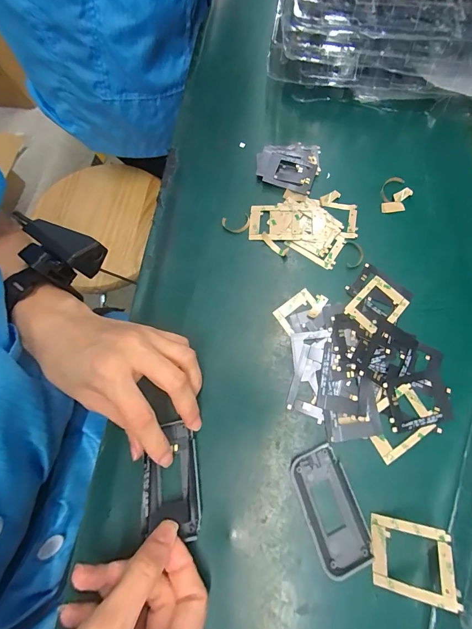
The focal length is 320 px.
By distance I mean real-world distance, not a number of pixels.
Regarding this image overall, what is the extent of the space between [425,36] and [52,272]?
0.42m

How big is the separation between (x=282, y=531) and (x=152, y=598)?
0.293ft

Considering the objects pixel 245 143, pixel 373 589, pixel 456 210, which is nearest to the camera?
pixel 373 589

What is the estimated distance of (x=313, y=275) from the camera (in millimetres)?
308

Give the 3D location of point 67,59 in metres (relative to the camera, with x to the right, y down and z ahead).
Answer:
(-0.229, -0.352, 0.418)

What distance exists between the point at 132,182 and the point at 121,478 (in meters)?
0.59

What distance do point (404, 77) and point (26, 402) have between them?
1.538 feet

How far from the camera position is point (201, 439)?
294 millimetres

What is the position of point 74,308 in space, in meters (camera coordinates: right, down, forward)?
(-0.132, -0.011, 0.300)

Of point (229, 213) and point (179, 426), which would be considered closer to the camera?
point (179, 426)

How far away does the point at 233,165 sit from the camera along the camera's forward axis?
346 millimetres

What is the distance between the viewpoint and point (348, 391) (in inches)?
10.99

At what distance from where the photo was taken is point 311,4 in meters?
0.26

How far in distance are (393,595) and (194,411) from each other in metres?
0.19

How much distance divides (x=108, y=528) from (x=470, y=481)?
0.27 m

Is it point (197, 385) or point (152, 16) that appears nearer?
point (197, 385)

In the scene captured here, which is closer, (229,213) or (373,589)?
(373,589)

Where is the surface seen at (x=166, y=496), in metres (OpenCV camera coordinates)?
(-0.046, 0.127, 0.285)

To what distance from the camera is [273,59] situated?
1.119ft

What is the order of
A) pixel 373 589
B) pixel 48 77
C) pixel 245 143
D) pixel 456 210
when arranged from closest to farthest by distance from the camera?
1. pixel 373 589
2. pixel 456 210
3. pixel 245 143
4. pixel 48 77

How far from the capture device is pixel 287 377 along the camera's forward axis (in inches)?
11.49

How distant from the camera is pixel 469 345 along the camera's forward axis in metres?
0.28

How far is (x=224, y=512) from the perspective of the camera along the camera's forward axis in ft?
0.92
